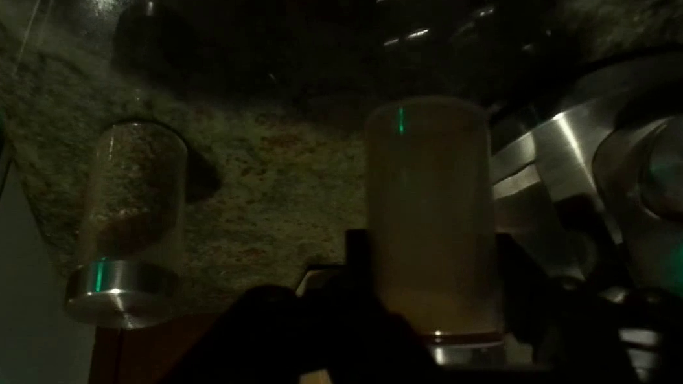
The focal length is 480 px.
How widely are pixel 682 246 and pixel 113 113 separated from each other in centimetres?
25.9

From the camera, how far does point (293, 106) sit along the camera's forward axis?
9.20 inches

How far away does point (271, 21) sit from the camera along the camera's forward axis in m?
0.194

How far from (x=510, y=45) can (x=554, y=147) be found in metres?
0.059

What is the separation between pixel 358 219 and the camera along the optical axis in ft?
1.080

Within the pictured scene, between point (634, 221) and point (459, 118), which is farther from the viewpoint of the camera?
point (634, 221)

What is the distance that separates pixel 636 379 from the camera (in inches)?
3.28

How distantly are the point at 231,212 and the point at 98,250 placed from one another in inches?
4.57

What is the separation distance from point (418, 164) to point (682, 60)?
0.166m

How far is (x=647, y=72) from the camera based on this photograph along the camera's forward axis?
0.736 feet

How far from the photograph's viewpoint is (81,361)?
39.7 centimetres

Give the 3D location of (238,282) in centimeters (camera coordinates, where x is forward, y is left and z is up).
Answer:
(38.4, 8.4, -7.4)

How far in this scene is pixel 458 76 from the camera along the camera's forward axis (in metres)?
0.235

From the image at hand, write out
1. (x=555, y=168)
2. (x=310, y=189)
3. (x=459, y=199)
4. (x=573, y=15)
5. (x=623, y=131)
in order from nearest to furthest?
(x=459, y=199), (x=573, y=15), (x=623, y=131), (x=555, y=168), (x=310, y=189)

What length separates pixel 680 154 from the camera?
19.7cm

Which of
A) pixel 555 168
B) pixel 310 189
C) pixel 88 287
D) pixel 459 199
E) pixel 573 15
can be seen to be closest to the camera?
pixel 459 199

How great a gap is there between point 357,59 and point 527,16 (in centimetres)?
7.6

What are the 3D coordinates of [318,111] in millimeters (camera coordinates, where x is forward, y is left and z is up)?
(239, 11, 40)

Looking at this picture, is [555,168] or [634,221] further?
[555,168]

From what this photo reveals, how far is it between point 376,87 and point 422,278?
0.399ft

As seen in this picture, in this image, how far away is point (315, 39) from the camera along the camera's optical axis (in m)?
0.204

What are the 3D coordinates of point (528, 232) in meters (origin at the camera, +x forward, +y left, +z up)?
(0.255, -0.100, -0.022)

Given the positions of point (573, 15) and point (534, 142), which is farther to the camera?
point (534, 142)
